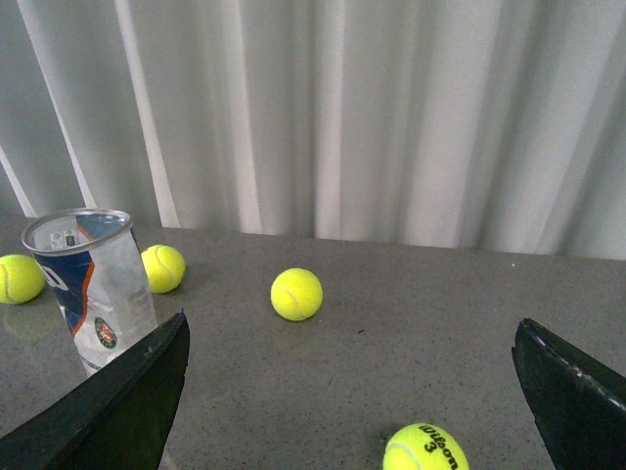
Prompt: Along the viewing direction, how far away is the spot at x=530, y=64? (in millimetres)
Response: 543 mm

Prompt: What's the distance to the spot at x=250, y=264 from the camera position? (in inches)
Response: 24.9 in

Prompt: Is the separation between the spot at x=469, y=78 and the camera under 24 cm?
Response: No

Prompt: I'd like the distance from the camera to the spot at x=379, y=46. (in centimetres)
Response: 54.0 cm

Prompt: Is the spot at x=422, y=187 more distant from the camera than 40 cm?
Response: Yes

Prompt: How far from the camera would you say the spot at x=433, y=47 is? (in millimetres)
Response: 535 mm

